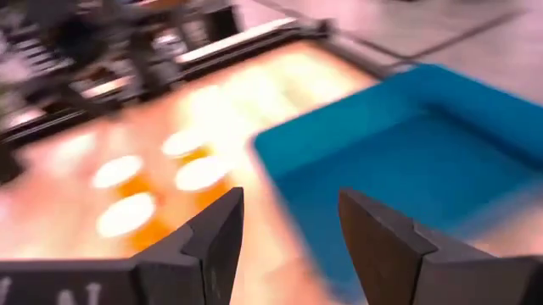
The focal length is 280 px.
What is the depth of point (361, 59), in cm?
50.4
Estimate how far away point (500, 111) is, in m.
0.280
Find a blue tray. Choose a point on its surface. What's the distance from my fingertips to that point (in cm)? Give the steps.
Where the fingertips would meet: at (297, 200), depth: about 10.9 cm
Blue tray: at (428, 142), depth: about 32.9 cm
Ahead = object depth - fingertip depth = 32.9 - 10.9 = 22.0 cm
Right of the fingertips: about 17.9 cm
Down from the fingertips: about -3.1 cm
Distance = sqrt(ahead^2 + right^2 + down^2) = sqrt(22.0^2 + 17.9^2 + (-3.1)^2) = 28.5 cm
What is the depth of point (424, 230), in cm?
6.9
